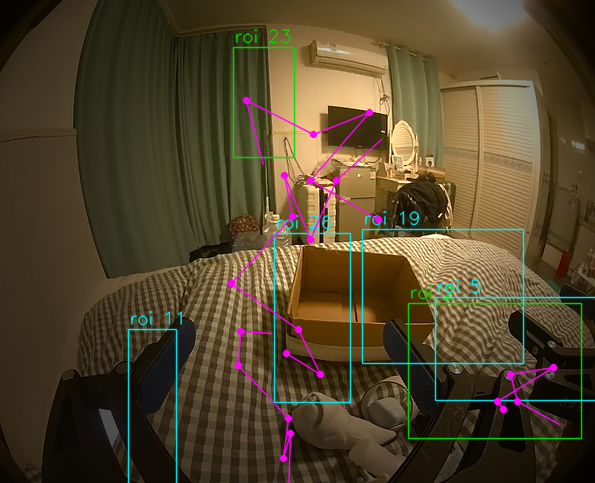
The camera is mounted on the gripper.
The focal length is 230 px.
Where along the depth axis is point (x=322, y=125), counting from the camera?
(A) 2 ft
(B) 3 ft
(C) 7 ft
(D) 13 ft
(C)

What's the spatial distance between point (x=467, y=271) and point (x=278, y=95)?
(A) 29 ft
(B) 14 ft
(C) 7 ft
(C)

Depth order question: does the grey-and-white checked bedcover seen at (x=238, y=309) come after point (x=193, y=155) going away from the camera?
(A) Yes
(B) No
(B)

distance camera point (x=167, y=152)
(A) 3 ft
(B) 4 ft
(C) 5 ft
(C)

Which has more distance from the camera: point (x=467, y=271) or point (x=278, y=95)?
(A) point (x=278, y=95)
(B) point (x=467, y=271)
(A)

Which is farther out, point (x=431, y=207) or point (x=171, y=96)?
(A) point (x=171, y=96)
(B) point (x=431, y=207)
(A)

